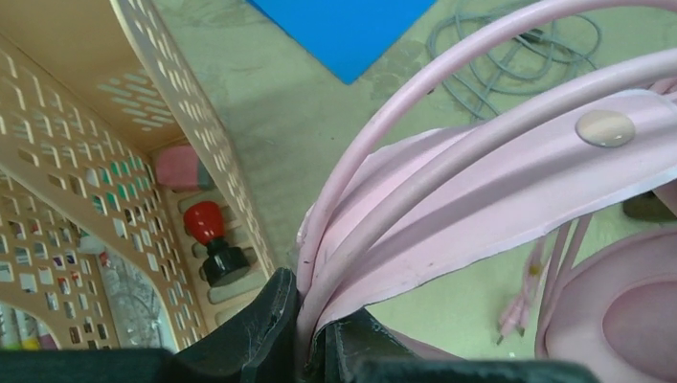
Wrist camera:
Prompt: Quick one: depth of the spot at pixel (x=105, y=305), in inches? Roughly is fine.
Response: 15 in.

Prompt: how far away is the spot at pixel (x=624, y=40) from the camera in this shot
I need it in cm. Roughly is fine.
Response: 48 cm.

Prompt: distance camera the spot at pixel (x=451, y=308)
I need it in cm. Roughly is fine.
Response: 40 cm.

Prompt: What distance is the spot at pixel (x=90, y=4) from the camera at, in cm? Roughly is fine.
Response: 24 cm.

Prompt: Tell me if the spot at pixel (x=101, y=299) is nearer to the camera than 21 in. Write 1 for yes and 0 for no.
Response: 1

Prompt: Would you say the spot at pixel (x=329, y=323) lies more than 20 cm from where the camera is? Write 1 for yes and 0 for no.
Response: 0

